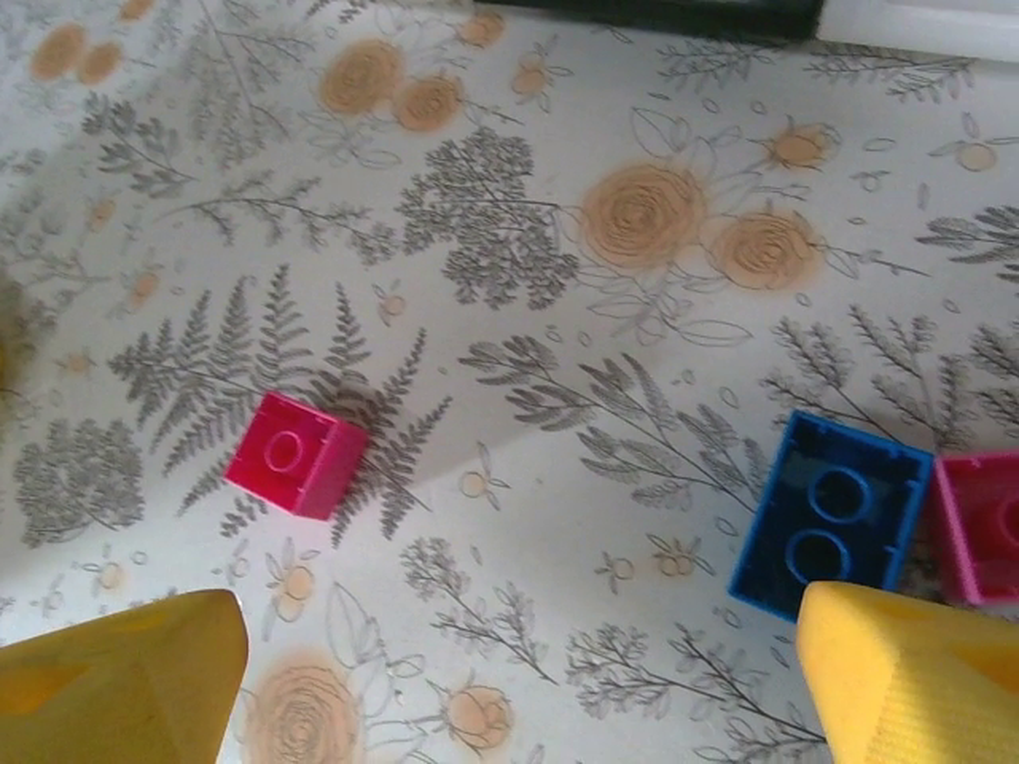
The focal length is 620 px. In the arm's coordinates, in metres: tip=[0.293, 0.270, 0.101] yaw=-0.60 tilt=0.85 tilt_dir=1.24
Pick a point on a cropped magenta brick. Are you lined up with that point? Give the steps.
Cropped magenta brick: pixel (979, 526)
Spot straight below the gripper: (610, 620)
Error right in the picture ≈ 0.088 m
Error up in the picture ≈ 0.019 m
Picture right, in the arm's axes = (cos(yaw), sin(yaw)) = (cos(-0.60), sin(-0.60)) = (0.825, -0.565)
Picture up, in the arm's axes = (-sin(yaw), cos(yaw)) = (0.565, 0.825)
Move = error right × picture right + error up × picture up = 0.088 × (0.825, -0.565) + 0.019 × (0.565, 0.825) = (0.083, -0.034) m
New position = tip + move = (0.293, 0.270) + (0.083, -0.034) = (0.376, 0.236) m
Distance to move = √(0.083² + (-0.034)²) = 0.090 m
Lined up (within 0.02 m)? 0.090 ≥ 0.02, so no
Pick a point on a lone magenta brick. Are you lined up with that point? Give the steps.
Lone magenta brick: pixel (293, 456)
Spot straight below the gripper: (610, 620)
Error right in the picture ≈ -0.093 m
Error up in the picture ≈ 0.049 m
Picture right, in the arm's axes = (cos(yaw), sin(yaw)) = (cos(-0.60), sin(-0.60)) = (0.825, -0.565)
Picture up, in the arm's axes = (-sin(yaw), cos(yaw)) = (0.565, 0.825)
Move = error right × picture right + error up × picture up = -0.093 × (0.825, -0.565) + 0.049 × (0.565, 0.825) = (-0.049, 0.093) m
New position = tip + move = (0.293, 0.270) + (-0.049, 0.093) = (0.244, 0.363) m
Distance to move = √((-0.049)² + 0.093²) = 0.105 m
Lined up (within 0.02 m)? 0.105 ≥ 0.02, so no
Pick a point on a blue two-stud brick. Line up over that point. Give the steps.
Blue two-stud brick: pixel (831, 513)
Spot straight below the gripper: (610, 620)
Error right in the picture ≈ 0.057 m
Error up in the picture ≈ 0.023 m
Picture right, in the arm's axes = (cos(yaw), sin(yaw)) = (cos(-0.60), sin(-0.60)) = (0.825, -0.565)
Picture up, in the arm's axes = (-sin(yaw), cos(yaw)) = (0.565, 0.825)
Move = error right × picture right + error up × picture up = 0.057 × (0.825, -0.565) + 0.023 × (0.565, 0.825) = (0.060, -0.013) m
New position = tip + move = (0.293, 0.270) + (0.060, -0.013) = (0.353, 0.257) m
Distance to move = √(0.060² + (-0.013)²) = 0.061 m
Lined up before the move (within 0.02 m)? 0.061 ≥ 0.02, so no
